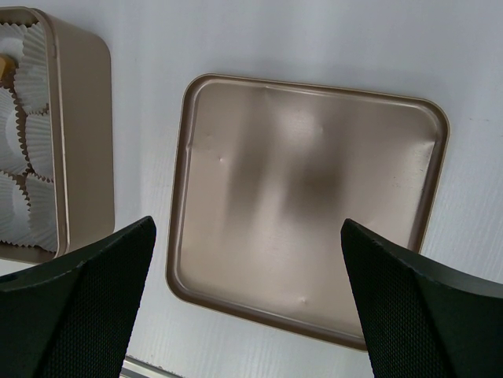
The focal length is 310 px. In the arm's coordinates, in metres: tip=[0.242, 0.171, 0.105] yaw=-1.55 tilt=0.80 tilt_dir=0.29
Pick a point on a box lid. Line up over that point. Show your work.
Box lid: pixel (306, 190)
Spot straight below the gripper: (279, 199)
Error right in the picture: about 0.020 m
Error up in the picture: about 0.009 m
Picture right, in the arm's axes = (cos(yaw), sin(yaw)) = (cos(-1.55), sin(-1.55)) = (0.021, -1.000)
Picture up, in the arm's axes = (-sin(yaw), cos(yaw)) = (1.000, 0.021)
Move = error right * picture right + error up * picture up = 0.020 * (0.021, -1.000) + 0.009 * (1.000, 0.021) = (0.009, -0.020) m
Goal = tip + move = (0.242, 0.171) + (0.009, -0.020) = (0.251, 0.151) m
Distance to move = sqrt(0.009^2 + (-0.020)^2) = 0.022 m
Lined up already (within 0.02 m)? 0.022 >= 0.02, so no
